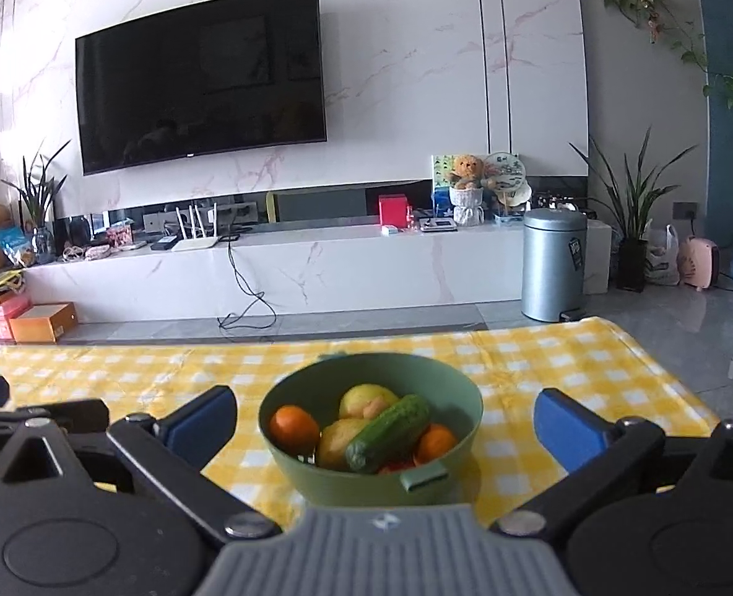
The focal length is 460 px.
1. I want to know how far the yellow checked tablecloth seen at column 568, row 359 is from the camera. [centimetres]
Somewhere near 59 cm.
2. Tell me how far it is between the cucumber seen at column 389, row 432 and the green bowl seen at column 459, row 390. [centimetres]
Straight line: 12 cm.
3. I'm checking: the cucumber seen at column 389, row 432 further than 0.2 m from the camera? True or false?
true
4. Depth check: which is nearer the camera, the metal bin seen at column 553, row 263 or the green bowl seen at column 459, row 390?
The nearer one is the green bowl.
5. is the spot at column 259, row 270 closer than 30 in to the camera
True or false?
false
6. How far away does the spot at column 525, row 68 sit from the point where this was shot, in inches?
The depth is 71 in.
